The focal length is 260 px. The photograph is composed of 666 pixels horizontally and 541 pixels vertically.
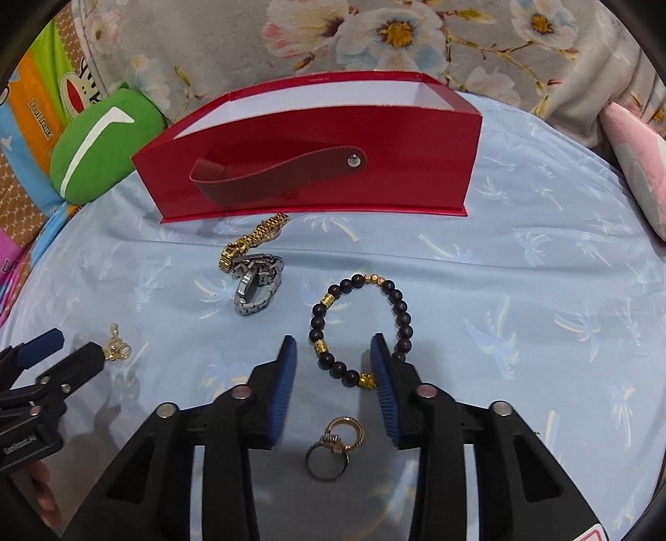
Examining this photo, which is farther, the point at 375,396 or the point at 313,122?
the point at 313,122

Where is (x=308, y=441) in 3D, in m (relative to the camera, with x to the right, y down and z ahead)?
(-0.013, 0.077, 0.105)

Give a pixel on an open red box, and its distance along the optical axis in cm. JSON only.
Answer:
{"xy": [312, 137], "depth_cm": 16.8}

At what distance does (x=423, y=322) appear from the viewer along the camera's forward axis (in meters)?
0.14

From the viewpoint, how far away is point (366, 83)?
0.30 metres

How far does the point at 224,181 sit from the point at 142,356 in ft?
0.46

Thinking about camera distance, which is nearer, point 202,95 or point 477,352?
point 477,352

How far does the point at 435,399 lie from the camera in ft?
0.23

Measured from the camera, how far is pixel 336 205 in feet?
0.71

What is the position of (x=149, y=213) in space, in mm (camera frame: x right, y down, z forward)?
(-245, -88, 268)

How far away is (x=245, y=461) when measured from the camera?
2.04 inches

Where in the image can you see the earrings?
[117, 348]

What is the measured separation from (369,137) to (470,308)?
0.13 m

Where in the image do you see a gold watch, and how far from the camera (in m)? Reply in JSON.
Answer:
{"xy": [254, 239], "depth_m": 0.194}

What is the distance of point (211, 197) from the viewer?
7.18 inches

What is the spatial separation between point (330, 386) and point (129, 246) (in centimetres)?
26.6

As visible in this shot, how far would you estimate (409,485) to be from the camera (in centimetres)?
8.6

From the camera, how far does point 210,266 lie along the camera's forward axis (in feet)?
0.62

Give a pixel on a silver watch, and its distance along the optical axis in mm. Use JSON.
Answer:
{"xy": [256, 287], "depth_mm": 161}

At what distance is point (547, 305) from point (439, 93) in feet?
0.85

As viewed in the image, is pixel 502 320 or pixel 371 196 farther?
pixel 371 196
